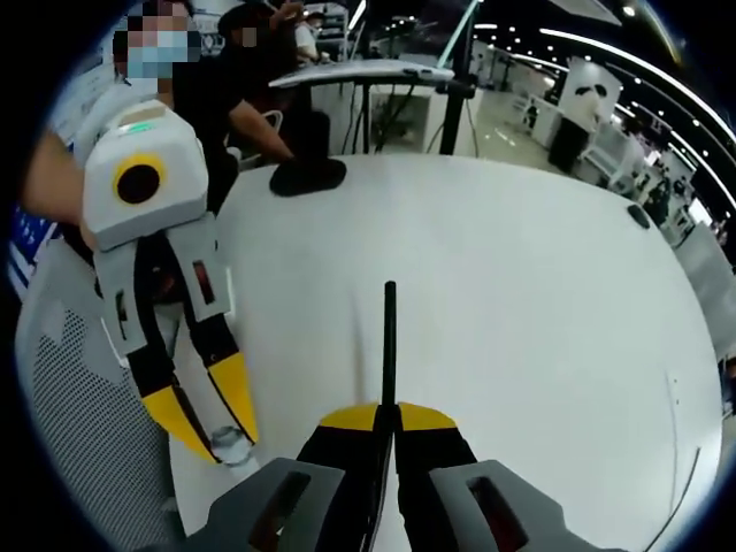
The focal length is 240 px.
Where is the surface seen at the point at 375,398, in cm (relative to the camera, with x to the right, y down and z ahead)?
(-0.2, 7.6, 15.1)

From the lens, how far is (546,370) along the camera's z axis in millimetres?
161

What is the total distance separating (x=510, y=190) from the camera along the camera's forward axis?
0.316 m

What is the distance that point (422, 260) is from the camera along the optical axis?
222 mm

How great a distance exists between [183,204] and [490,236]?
0.904 ft

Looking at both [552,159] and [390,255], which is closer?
[390,255]

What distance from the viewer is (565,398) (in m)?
0.145

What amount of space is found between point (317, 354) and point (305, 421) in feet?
0.163

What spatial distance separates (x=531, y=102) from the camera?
2429 mm

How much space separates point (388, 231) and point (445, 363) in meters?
0.141

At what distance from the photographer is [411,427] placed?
79mm

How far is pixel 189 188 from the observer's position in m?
0.085

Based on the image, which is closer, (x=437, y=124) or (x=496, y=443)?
(x=496, y=443)

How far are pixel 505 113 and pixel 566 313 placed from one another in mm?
4907

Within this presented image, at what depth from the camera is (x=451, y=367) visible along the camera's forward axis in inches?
6.50

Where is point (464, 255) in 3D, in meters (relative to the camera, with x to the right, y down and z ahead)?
(0.084, -0.029, 0.229)

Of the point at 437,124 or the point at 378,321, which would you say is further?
the point at 437,124

